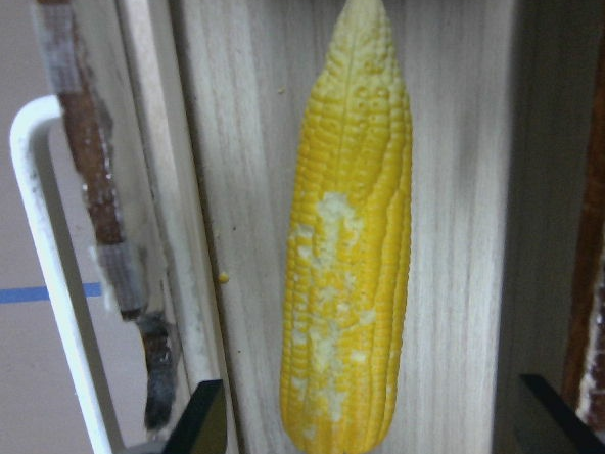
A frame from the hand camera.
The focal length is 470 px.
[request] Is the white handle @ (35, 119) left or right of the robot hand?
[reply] left
